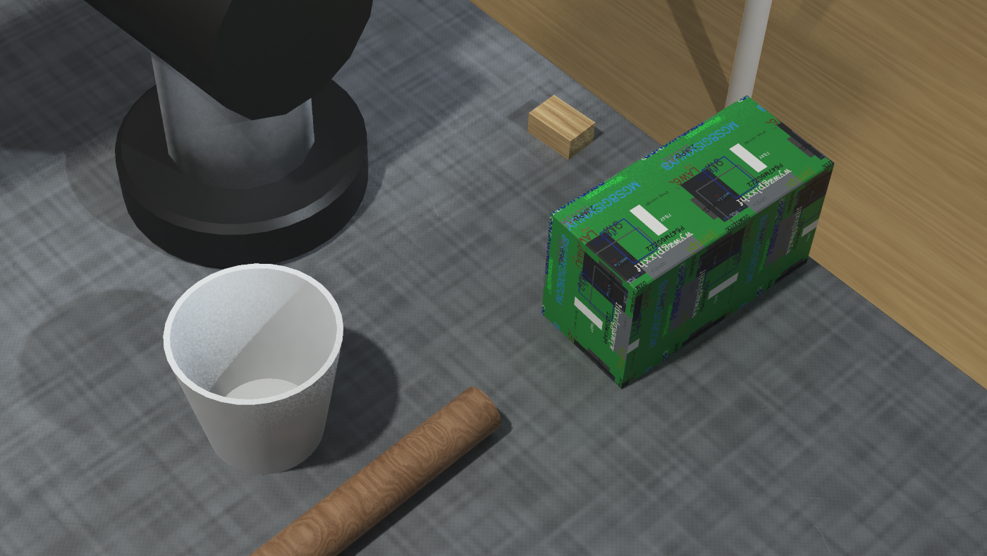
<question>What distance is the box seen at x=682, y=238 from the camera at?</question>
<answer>0.781 m</answer>
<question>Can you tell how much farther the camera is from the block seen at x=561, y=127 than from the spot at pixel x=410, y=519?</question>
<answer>0.154 m</answer>
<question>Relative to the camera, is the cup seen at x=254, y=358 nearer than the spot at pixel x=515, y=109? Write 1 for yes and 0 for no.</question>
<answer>1</answer>
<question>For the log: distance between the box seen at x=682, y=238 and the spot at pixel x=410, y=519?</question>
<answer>0.191 m</answer>
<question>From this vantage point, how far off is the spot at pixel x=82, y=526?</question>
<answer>0.760 m</answer>
